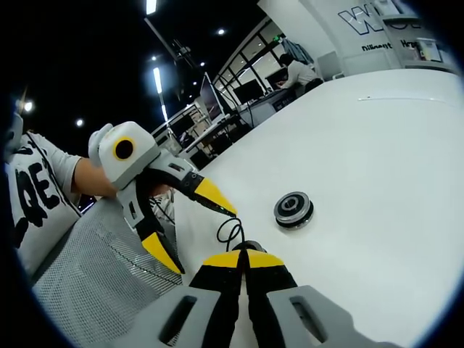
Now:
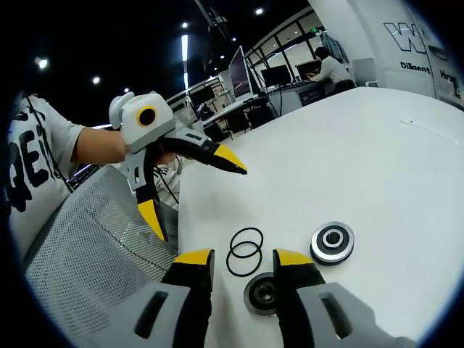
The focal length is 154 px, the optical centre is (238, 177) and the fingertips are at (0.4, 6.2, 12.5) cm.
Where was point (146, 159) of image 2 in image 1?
[137, 192]
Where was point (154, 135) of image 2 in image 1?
[138, 168]
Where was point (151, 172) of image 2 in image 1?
[148, 203]
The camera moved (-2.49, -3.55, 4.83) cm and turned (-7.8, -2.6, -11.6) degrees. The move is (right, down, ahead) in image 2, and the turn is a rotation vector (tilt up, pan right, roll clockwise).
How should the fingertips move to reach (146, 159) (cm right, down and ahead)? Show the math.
In image 1: (137, 192)
Lens distortion: too large to triangulate
Depth by eye: about 17.7 cm
Right of the camera: about -12.3 cm
Down from the camera: about -2.4 cm
From the fingertips = (right, down, depth) - fingertips = (-12.3, -2.4, 17.7) - (0.4, 6.2, 12.5) = (-12.7, -8.6, 5.2) cm
Would the fingertips close on that exact spot? no
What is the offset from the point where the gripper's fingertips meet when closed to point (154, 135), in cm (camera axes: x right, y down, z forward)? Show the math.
In image 1: (138, 168)
Lens distortion: too large to triangulate
Depth by eye: about 18.2 cm
Right of the camera: about -11.5 cm
Down from the camera: about -5.7 cm
From the fingertips = (right, down, depth) - fingertips = (-11.5, -5.7, 18.2) - (0.4, 6.2, 12.5) = (-11.9, -11.9, 5.7) cm
Would the fingertips close on that exact spot? no
